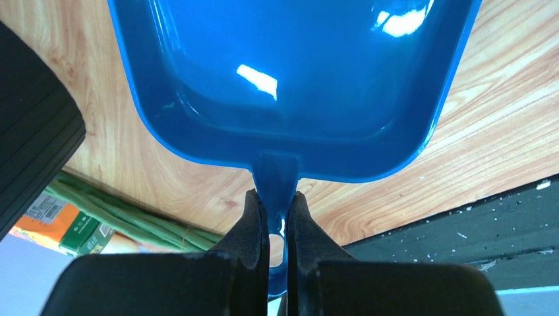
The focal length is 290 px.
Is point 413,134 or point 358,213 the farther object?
point 358,213

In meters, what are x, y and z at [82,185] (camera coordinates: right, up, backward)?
(-0.252, -0.030, -0.351)

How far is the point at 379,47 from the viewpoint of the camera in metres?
0.114

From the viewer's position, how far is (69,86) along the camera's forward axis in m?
0.211

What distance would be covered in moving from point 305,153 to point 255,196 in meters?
0.029

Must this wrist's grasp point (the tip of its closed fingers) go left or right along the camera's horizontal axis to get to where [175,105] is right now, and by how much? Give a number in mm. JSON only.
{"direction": "left", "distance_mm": 49}

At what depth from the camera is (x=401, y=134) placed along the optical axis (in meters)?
0.118

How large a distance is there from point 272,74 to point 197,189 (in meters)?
0.190

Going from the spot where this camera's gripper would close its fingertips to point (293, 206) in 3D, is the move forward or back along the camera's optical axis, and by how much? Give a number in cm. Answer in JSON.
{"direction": "back", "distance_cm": 3.6}

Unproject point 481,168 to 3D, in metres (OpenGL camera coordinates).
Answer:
(0.113, -0.004, -0.161)

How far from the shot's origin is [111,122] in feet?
0.767

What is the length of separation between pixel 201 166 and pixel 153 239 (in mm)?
158

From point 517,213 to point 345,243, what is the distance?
145 mm

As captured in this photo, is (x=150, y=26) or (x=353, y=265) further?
(x=150, y=26)

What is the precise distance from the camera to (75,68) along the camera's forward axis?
0.635 ft

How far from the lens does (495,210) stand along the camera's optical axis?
181 mm

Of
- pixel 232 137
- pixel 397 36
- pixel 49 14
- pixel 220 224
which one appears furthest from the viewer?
pixel 220 224

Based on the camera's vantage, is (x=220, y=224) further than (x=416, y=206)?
Yes

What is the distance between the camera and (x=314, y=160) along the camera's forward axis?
12.5 centimetres

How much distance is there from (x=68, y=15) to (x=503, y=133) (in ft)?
0.798

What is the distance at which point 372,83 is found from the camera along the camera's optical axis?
12.1 cm

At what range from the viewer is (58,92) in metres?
0.208

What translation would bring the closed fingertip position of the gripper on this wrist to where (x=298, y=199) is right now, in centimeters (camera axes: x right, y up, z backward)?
(0.8, 0.1, 2.7)

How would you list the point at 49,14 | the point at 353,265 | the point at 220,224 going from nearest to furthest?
1. the point at 353,265
2. the point at 49,14
3. the point at 220,224

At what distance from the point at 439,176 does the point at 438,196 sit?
22mm

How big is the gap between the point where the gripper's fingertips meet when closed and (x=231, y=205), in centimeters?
15.1

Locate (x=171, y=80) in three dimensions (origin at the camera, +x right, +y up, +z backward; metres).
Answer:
(-0.051, 0.036, -0.128)
